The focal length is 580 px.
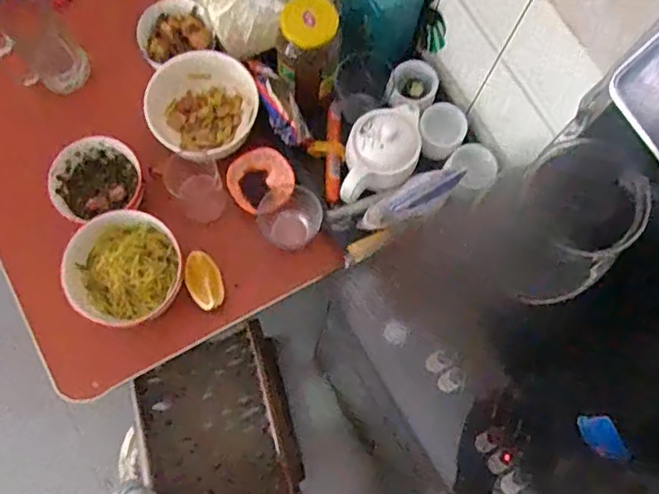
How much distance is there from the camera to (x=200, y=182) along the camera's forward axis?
0.776 meters

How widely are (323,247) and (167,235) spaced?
214mm

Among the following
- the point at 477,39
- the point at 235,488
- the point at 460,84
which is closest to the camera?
the point at 477,39

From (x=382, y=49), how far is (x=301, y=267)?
31.4 centimetres

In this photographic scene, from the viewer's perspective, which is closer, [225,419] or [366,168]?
[366,168]

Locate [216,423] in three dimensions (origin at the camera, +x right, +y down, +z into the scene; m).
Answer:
(-0.185, 0.288, 0.917)

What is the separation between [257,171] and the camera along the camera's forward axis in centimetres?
82.3

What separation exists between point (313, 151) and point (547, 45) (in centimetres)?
32.3

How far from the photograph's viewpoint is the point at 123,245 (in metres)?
0.713

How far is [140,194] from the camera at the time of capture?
77.7 cm

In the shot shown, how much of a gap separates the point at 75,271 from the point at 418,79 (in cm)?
52.4

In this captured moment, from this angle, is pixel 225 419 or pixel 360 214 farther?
pixel 225 419

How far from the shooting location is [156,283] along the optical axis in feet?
2.340

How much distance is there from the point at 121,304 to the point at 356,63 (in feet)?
1.470

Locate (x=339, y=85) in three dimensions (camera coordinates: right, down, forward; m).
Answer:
(0.012, -0.221, 0.808)

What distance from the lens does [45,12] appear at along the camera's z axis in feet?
2.588

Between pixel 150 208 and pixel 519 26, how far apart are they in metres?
0.496

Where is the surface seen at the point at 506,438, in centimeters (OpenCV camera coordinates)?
(15.3, 16.7, 50.2)

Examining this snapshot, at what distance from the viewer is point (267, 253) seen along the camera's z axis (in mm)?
810

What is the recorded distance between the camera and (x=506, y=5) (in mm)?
648

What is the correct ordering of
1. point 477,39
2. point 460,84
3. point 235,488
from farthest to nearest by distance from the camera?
point 235,488
point 460,84
point 477,39

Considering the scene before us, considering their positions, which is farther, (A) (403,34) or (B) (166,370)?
(B) (166,370)

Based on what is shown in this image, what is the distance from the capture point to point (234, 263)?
81.1 centimetres
